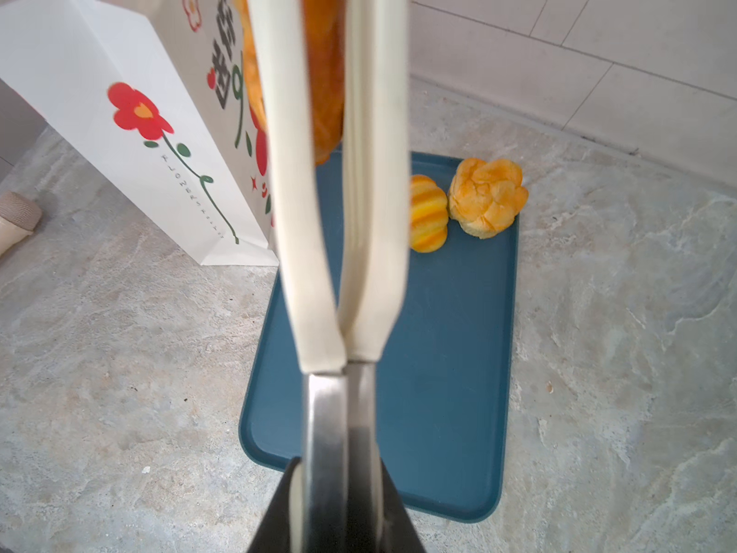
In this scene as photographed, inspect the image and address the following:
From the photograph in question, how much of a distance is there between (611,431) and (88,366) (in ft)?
1.91

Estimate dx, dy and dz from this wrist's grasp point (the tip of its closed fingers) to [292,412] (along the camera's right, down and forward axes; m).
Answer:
(-0.070, 0.082, 0.232)

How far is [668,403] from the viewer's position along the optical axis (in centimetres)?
35.8

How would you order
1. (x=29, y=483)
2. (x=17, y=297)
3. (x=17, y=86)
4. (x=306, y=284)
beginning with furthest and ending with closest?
(x=17, y=297)
(x=29, y=483)
(x=17, y=86)
(x=306, y=284)

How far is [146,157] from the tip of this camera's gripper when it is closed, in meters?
0.24

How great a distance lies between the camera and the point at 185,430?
0.31m

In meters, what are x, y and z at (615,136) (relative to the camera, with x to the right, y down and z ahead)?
(0.321, -0.170, 0.474)

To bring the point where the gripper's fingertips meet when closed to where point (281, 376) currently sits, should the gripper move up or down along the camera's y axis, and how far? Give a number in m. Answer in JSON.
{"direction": "down", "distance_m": 0.049}

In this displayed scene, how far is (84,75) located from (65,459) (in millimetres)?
370

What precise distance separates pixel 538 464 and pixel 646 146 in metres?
0.41

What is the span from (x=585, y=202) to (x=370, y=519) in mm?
473

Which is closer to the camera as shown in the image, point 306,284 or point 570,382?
point 306,284

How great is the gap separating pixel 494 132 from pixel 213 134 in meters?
0.39

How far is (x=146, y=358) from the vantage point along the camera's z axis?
1.090 ft

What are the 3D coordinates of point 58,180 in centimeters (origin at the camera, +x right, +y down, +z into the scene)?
(-44.6, -13.0, 40.1)

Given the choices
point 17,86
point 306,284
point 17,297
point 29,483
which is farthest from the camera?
point 17,297

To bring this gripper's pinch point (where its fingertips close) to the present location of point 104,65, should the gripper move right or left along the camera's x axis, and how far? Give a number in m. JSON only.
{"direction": "left", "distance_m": 0.127}

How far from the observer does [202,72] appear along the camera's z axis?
0.590ft

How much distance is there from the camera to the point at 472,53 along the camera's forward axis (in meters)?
0.46

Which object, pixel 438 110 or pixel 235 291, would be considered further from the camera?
pixel 438 110

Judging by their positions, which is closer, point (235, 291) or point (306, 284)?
point (306, 284)

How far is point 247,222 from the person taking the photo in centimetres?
29.2

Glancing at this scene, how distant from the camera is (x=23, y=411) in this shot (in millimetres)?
303

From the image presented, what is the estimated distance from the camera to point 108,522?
0.907 feet

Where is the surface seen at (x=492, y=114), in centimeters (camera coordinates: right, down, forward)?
(16.5, -20.6, 47.0)

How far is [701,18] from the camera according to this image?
366mm

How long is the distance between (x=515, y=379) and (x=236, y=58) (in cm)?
37.8
